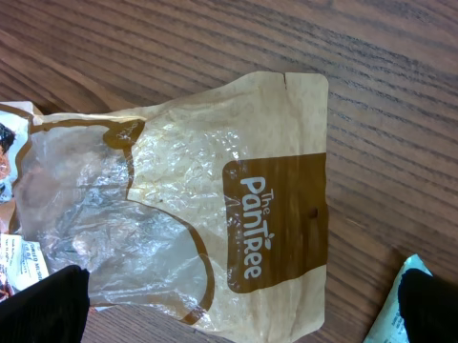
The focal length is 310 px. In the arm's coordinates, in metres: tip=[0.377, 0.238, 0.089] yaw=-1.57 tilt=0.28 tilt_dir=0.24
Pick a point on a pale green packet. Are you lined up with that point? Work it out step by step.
Pale green packet: at (390, 323)
Where the gripper would land: (260, 219)
Gap right in the image ≈ 0.072 m
Gap up in the image ≈ -0.060 m
Image right, in the arm's axes = (cos(yaw), sin(yaw)) = (cos(-1.57), sin(-1.57)) = (0.001, -1.000)
Image up, in the arm's axes = (-sin(yaw), cos(yaw)) = (1.000, 0.001)
Move = gap right * image right + gap up * image up = 0.072 * (0.001, -1.000) + (-0.060) * (1.000, 0.001) = (-0.060, -0.072) m
New position = tip + move = (0.377, 0.238) + (-0.060, -0.072) = (0.317, 0.166) m
Distance to move = sqrt((-0.060)^2 + (-0.072)^2) = 0.094 m
Lined up (within 0.02 m)? 0.094 >= 0.02, so no
